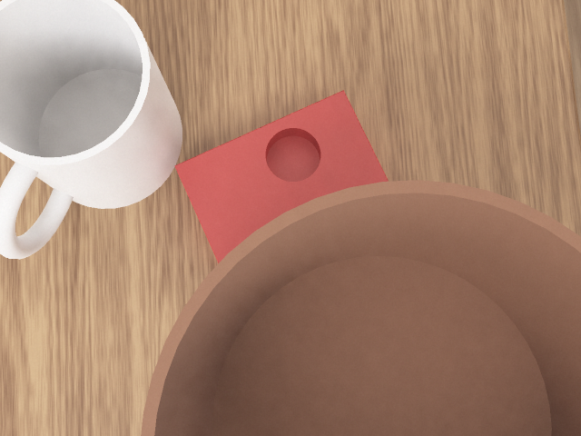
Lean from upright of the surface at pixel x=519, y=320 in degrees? Around 4°
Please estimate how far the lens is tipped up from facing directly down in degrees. Around 10°
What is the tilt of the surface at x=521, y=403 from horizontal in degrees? Around 0°
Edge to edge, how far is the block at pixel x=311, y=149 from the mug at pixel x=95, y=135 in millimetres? Around 4 millimetres
